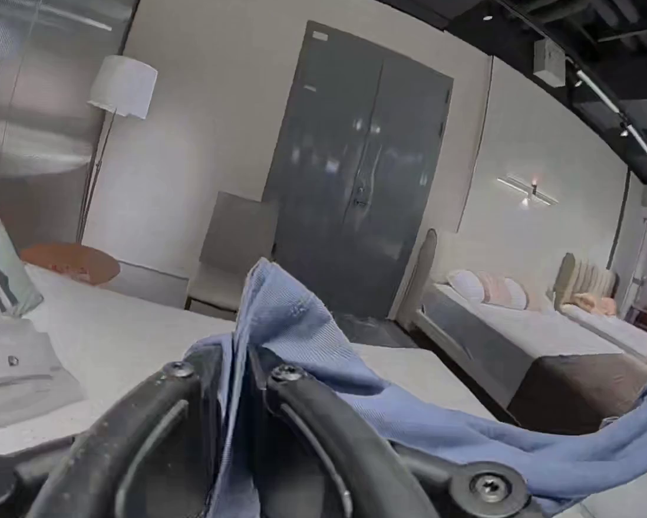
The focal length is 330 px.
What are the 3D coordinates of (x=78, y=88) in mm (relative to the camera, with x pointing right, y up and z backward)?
(-1471, 1032, -1471)

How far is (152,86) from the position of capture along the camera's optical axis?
5.034 ft

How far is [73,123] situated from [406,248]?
285.4cm

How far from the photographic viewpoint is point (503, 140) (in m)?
3.042

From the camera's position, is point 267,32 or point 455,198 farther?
point 455,198

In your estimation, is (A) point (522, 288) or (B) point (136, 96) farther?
(A) point (522, 288)

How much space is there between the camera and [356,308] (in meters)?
3.104

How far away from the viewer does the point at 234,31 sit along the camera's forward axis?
2114mm

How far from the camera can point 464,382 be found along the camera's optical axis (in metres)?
2.257

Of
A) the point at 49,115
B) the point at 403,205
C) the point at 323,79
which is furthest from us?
the point at 403,205

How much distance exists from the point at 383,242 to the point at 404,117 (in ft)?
3.602

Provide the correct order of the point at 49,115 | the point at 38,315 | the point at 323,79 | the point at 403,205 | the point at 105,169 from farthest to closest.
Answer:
the point at 403,205 > the point at 323,79 > the point at 105,169 > the point at 49,115 > the point at 38,315

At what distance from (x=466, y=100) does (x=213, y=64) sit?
234.3 centimetres

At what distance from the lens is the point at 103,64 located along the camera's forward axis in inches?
51.81

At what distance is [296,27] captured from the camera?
2239 mm

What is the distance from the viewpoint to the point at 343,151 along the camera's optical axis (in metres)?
2.635

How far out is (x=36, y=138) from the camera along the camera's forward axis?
120.3 centimetres

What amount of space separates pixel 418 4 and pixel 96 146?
2.948 m

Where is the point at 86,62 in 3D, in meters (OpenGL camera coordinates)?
(-1.424, 1.214, -1.452)

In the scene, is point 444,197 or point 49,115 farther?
point 444,197

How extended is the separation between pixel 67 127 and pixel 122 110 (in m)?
0.470

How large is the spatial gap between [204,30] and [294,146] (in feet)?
3.868

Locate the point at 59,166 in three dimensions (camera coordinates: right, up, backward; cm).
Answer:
(-159.7, 53.8, -154.1)
